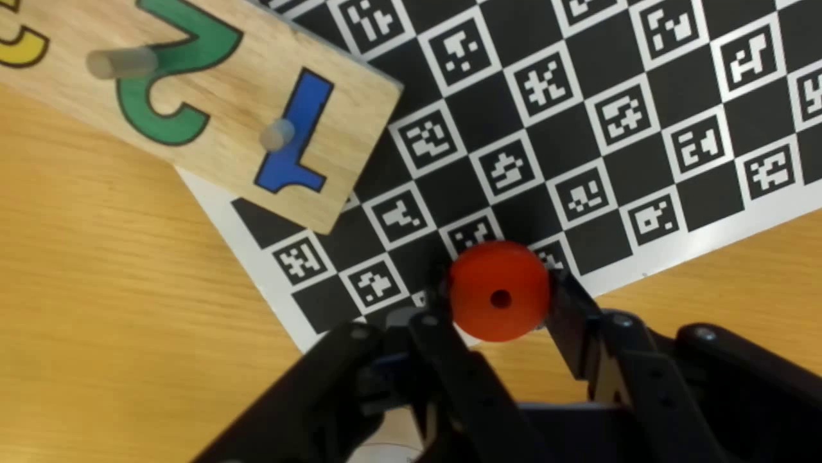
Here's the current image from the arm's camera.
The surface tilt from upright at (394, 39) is 87 degrees.
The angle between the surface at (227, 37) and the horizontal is 4 degrees.
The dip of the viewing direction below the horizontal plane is 64 degrees.
